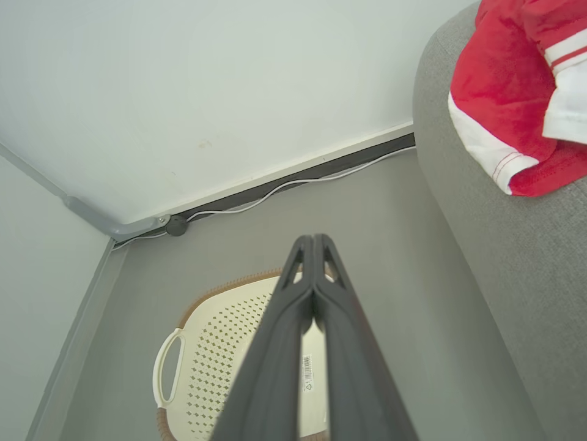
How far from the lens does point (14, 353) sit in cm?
54.8

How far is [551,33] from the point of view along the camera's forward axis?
165 mm

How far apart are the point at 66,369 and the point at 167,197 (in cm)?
41.9

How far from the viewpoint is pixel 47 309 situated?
2.034ft

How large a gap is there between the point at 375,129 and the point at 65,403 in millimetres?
843

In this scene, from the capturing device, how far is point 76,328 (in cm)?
66.1

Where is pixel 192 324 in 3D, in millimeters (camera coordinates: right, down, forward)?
(-150, 156, 458)

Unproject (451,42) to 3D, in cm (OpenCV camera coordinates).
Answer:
(16.9, -19.0, 31.3)

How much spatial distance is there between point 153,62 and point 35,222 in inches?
17.05

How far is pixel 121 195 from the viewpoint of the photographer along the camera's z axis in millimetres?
748

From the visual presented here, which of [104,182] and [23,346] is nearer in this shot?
[23,346]

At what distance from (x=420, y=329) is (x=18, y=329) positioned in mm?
715

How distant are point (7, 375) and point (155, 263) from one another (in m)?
0.336

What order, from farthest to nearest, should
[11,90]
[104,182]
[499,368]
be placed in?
[104,182] > [11,90] > [499,368]

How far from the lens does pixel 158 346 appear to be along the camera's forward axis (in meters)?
0.605

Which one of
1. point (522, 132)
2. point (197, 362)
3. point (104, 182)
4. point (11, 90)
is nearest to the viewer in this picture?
point (522, 132)

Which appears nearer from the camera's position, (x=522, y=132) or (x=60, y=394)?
(x=522, y=132)

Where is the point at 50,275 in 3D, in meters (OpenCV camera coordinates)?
(-0.515, 0.116, 0.644)

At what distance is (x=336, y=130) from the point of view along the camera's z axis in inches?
24.78

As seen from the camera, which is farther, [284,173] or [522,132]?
[284,173]

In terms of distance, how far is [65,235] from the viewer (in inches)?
27.40

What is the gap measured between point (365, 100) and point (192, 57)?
1.053 ft

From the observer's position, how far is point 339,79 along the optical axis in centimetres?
55.1
